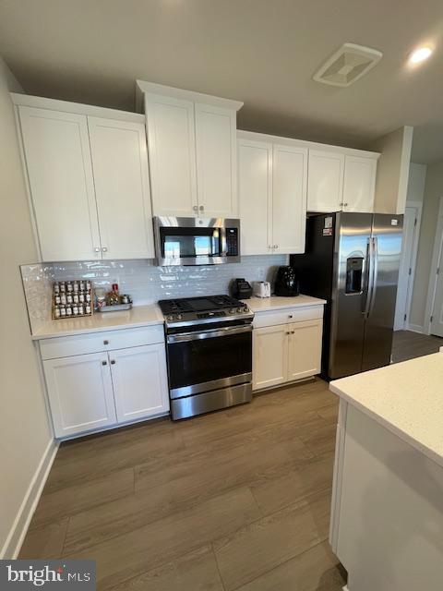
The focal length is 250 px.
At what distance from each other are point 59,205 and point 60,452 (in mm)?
1876

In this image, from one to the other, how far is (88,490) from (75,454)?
38cm

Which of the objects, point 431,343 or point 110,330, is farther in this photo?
point 431,343

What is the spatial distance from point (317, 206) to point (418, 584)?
2.75 meters

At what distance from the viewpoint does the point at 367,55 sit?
1.61 m

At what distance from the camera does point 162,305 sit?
7.78 ft

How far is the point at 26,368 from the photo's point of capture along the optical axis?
1.57 m

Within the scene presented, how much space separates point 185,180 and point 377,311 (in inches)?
94.9

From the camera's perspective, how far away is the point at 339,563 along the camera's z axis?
1.18 meters

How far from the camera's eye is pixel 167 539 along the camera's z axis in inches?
50.9

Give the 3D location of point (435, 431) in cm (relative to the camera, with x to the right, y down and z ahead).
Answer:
(63, 40, 73)

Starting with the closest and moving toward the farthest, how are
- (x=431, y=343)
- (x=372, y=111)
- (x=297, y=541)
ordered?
(x=297, y=541) < (x=372, y=111) < (x=431, y=343)

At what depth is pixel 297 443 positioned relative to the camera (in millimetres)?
1900

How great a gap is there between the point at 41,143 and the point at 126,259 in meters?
1.04

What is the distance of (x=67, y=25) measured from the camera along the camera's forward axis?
139 cm

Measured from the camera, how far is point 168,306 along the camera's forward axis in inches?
91.3

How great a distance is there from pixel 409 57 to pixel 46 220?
2.79 meters

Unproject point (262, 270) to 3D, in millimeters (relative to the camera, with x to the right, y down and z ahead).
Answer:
(496, -306, 2980)

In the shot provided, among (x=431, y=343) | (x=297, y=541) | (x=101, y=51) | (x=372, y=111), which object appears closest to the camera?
(x=297, y=541)

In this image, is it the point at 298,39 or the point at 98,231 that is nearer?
the point at 298,39

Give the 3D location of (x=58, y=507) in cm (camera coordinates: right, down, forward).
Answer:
(-96, 125, 146)

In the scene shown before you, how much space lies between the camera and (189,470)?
5.55ft

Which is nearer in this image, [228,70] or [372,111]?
[228,70]
